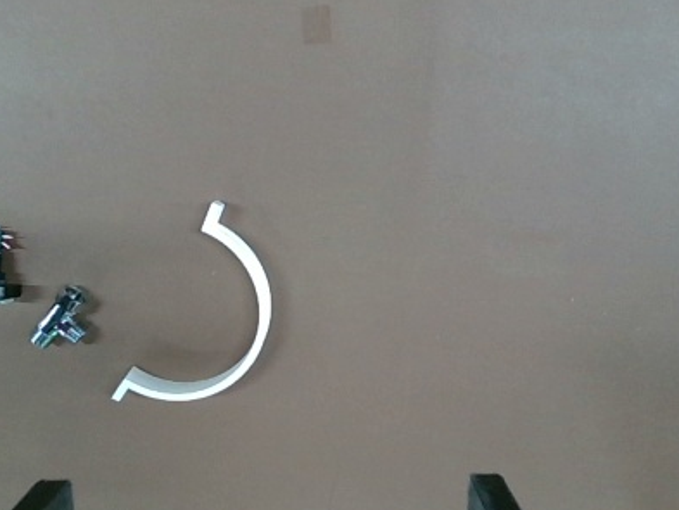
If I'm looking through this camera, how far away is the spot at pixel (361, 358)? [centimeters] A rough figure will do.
59 centimeters.
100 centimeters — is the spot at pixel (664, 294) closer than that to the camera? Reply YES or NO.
YES.
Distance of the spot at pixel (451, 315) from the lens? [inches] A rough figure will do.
23 inches.
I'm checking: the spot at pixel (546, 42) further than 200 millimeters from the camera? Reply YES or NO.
YES.
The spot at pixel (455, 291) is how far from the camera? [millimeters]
578 millimeters.
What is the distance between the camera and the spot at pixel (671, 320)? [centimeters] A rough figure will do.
58 centimeters.
